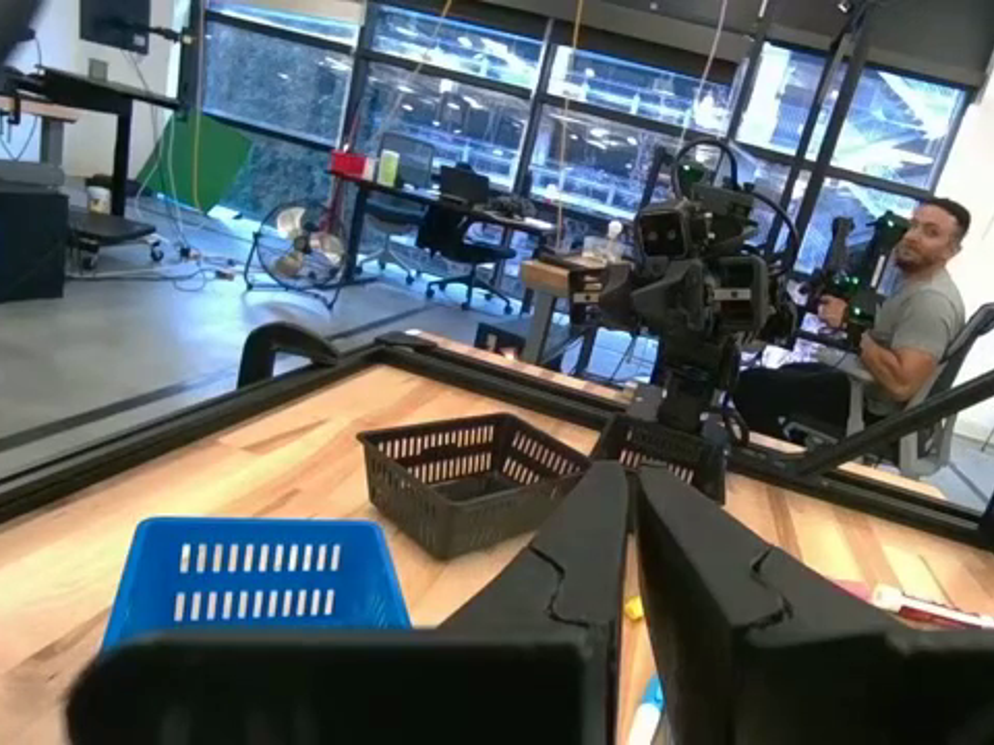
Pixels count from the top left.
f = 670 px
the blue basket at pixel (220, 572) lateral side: Left.
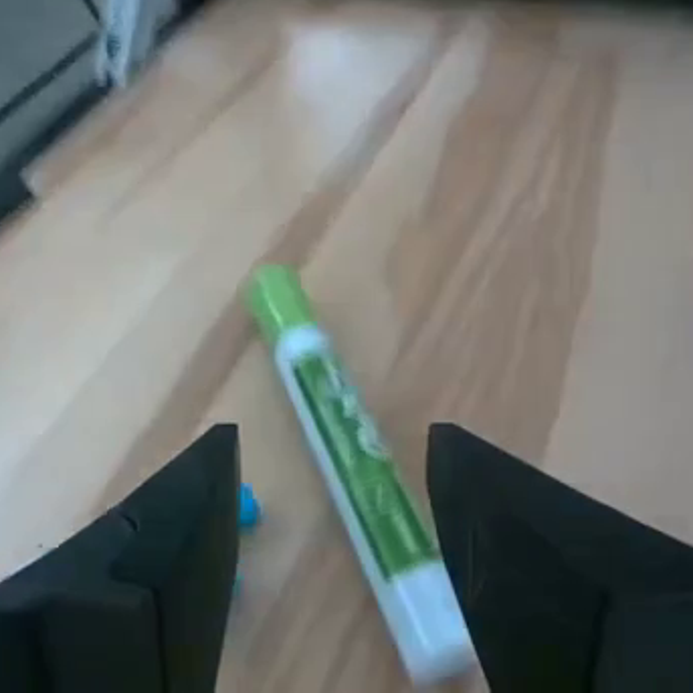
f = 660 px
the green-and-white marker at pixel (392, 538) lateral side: Right.
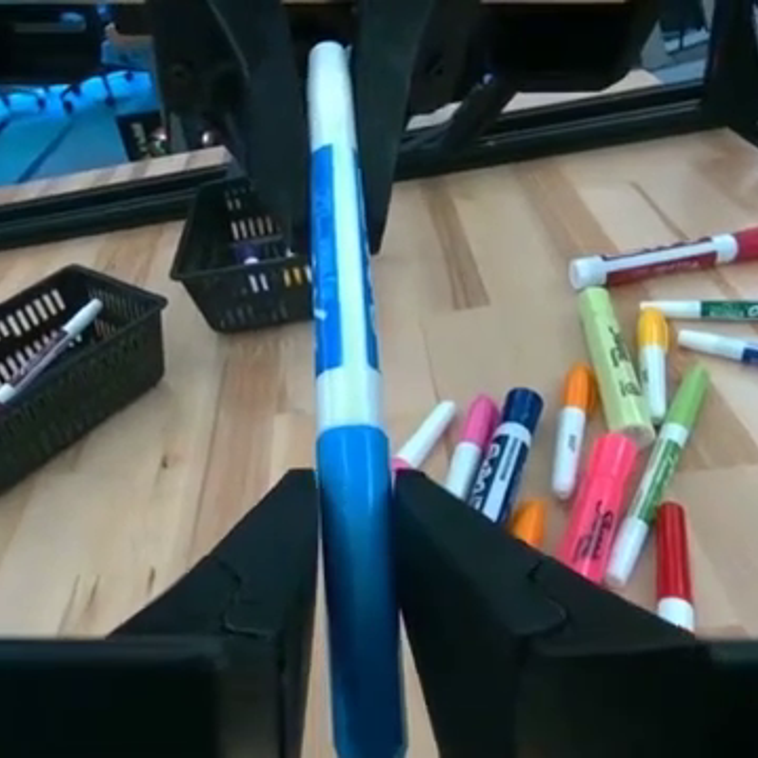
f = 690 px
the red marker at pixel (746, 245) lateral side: Right.
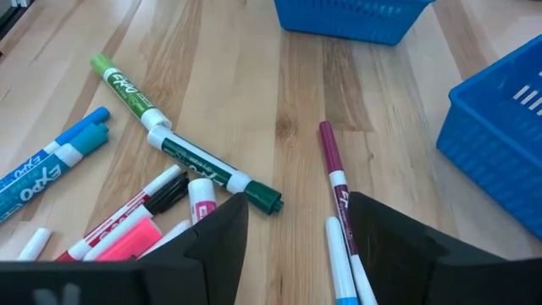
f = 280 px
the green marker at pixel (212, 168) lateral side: Left.
